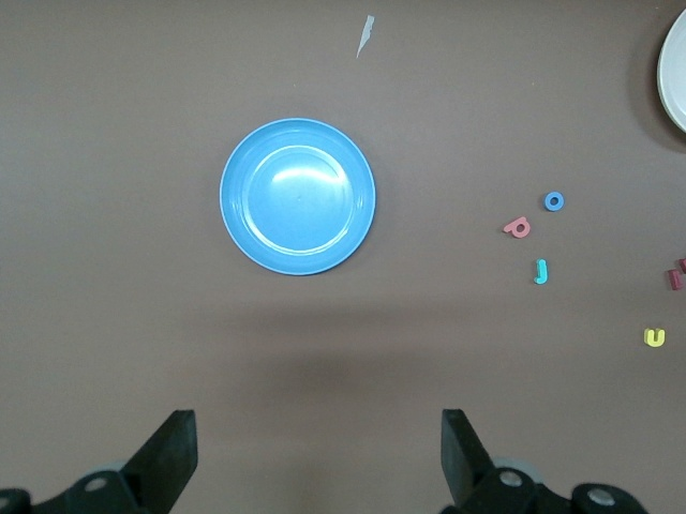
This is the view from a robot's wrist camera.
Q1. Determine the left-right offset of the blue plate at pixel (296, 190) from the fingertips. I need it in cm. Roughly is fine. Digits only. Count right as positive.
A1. -6

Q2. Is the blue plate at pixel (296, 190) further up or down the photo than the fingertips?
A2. up

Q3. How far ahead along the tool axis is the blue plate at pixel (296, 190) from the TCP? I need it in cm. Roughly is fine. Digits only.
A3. 39

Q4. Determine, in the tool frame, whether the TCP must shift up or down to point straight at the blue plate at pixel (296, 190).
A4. up

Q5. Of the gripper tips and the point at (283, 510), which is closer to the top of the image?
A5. the gripper tips

